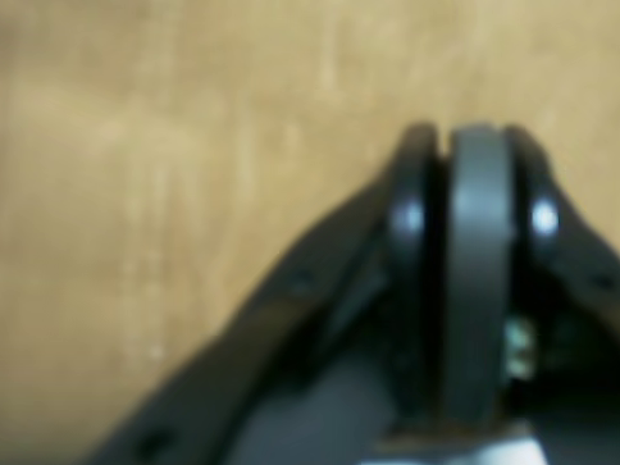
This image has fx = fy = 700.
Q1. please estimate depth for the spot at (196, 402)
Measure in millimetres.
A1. Approx. 72 millimetres.

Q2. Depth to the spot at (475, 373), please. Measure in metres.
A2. Approx. 0.096 metres.

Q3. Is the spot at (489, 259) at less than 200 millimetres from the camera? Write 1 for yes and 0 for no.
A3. 1

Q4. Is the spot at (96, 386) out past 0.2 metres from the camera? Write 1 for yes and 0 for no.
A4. 0

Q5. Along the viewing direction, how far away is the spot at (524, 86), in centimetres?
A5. Approx. 13.7 centimetres.

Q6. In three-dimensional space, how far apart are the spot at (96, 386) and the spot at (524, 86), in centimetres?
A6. Approx. 9.7 centimetres.

